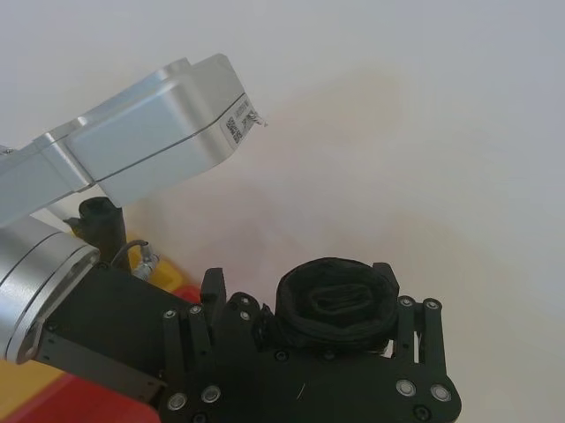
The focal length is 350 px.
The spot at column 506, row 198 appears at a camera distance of 8in.
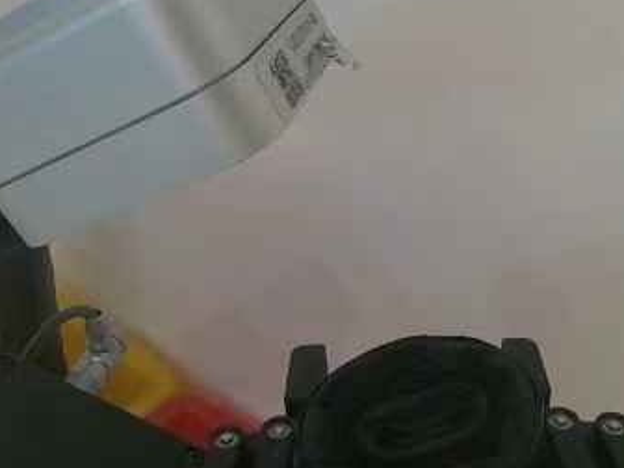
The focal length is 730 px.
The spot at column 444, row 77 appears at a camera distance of 10in.
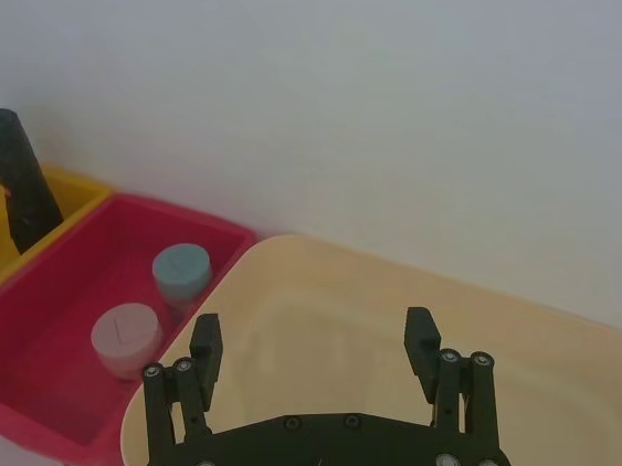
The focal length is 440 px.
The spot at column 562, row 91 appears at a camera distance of 10in.
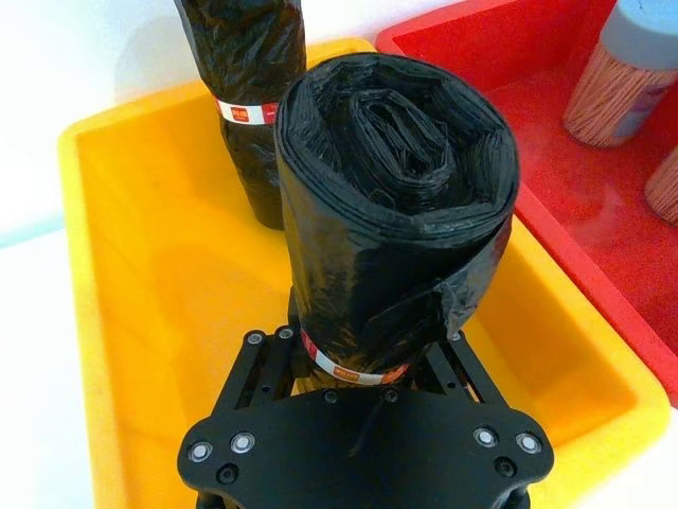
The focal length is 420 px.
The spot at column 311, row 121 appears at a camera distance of 3in.
